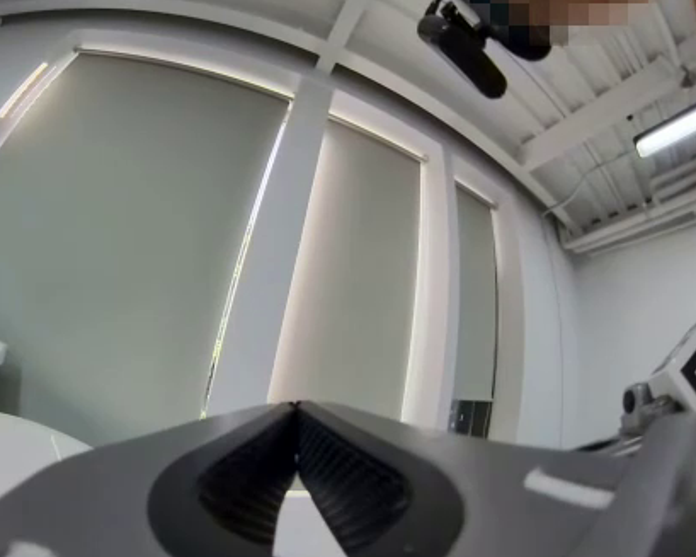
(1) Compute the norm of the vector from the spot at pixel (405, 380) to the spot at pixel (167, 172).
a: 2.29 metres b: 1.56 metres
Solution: b
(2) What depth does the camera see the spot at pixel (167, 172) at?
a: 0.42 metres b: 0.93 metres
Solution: b
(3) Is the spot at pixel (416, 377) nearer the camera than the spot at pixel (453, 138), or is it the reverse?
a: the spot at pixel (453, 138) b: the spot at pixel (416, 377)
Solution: b
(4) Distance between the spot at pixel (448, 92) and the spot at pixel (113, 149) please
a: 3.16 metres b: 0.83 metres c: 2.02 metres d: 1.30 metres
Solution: c
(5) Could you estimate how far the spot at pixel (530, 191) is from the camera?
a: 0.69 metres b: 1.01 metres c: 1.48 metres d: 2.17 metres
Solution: d
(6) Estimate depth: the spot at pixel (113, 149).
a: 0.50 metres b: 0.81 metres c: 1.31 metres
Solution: b
